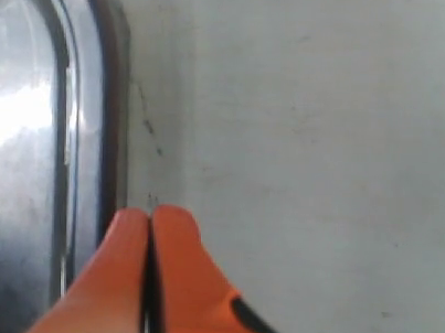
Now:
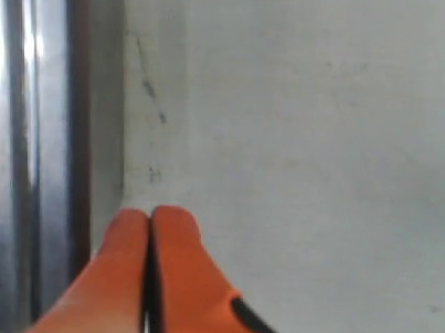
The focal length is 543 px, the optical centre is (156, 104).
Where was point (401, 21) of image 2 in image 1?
[347, 75]
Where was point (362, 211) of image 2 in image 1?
[323, 229]
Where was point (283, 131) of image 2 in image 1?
[258, 163]
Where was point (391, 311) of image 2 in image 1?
[349, 315]
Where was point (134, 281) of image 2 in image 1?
on the gripper
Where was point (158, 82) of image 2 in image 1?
[156, 121]
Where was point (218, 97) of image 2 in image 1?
[205, 135]
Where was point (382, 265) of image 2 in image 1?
[340, 275]
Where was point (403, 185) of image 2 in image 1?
[354, 208]
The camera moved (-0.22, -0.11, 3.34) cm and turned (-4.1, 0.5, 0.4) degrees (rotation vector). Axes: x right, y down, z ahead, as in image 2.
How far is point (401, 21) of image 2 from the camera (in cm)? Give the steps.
Same point in image 1: (347, 75)
Lens distortion: small
With the camera's turn undone = (347, 75) rotated by (4.1, -0.5, -0.4) degrees = (343, 35)
Parallax in x = 343 - 401 = -58 px
Pixels from centre = 343 - 156 = 187 px
Depth = (focal length × move right - pixels from centre × move ahead) / parallax = (543 × (-0.22) - 187 × 3.34) / (-58) = (-119.46 - 624.58) / (-58) = -744.04 / (-58) = 12.8 cm
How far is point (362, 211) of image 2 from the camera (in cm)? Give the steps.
Same point in image 1: (323, 229)
Lens distortion: small
With the camera's turn undone = (323, 229) rotated by (4.1, -0.5, -0.4) degrees = (316, 187)
Parallax in x = 316 - 362 = -46 px
Pixels from centre = 316 - 156 = 160 px
Depth = (focal length × move right - pixels from centre × move ahead) / parallax = (543 × (-0.22) - 160 × 3.34) / (-46) = (-119.46 - 534.4) / (-46) = -653.86 / (-46) = 14.2 cm
